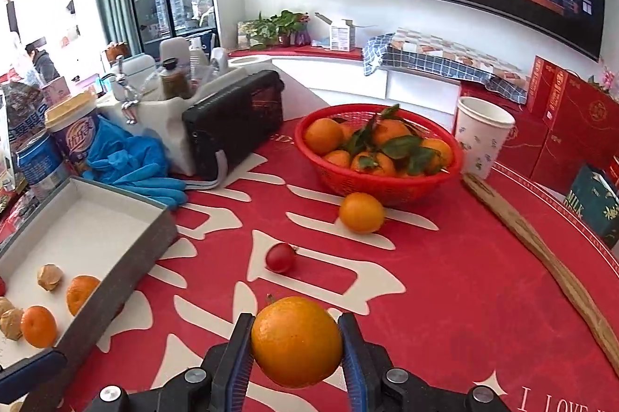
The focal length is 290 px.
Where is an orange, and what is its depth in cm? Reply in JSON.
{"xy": [296, 340], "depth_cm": 9.2}
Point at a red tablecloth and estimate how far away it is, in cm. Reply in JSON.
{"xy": [457, 301], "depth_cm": 18.9}
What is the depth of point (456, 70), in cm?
100.7
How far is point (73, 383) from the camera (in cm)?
15.3
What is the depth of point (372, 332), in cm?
18.0
